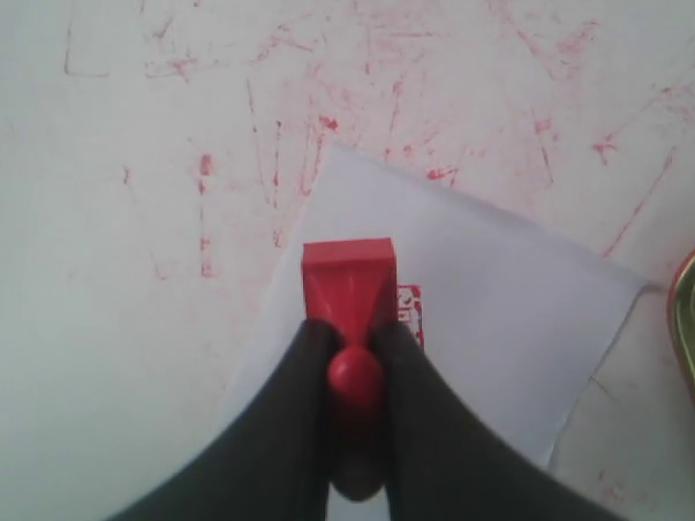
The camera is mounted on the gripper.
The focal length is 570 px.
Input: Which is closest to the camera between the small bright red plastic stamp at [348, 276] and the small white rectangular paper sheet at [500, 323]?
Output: the small bright red plastic stamp
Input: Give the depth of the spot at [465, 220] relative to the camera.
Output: 0.173 m
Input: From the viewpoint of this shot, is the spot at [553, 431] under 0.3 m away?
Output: yes
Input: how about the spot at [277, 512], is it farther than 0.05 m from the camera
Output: yes
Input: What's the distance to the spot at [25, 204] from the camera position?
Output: 0.189 m
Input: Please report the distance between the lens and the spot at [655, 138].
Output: 0.165 m
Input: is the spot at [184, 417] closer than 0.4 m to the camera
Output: yes
